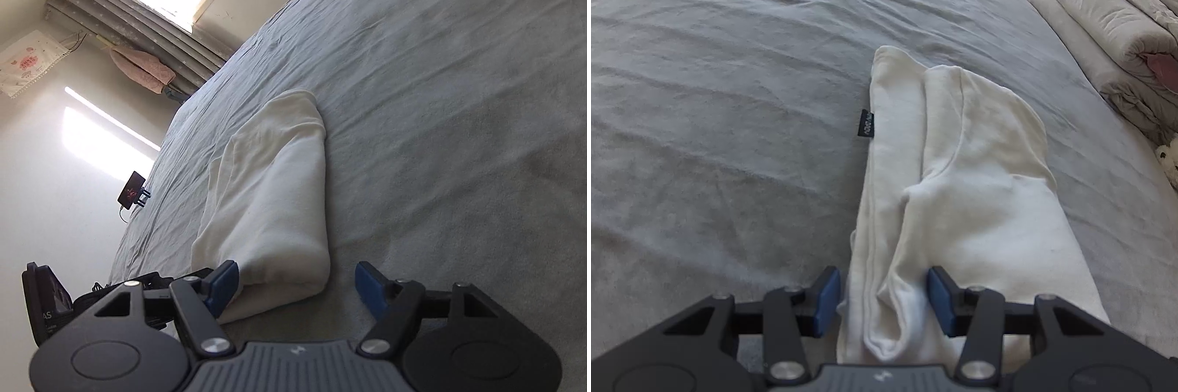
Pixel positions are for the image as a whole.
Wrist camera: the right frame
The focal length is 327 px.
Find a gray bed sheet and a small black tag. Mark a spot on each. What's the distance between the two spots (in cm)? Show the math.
Gray bed sheet: pixel (690, 109), depth ≈ 17.5 cm
Small black tag: pixel (864, 124), depth ≈ 21.1 cm
Difference across the image ≈ 11.0 cm
Depth difference = 21.1 − 17.5 = 3.6 cm
Distance = √(difference across the image² + depth difference²) = √(11.0² + 3.6²) = 11.6 cm
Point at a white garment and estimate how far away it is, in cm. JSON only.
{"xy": [974, 196], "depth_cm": 17.9}
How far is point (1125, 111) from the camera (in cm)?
58.0
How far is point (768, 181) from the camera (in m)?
0.171
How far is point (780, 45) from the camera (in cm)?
24.2
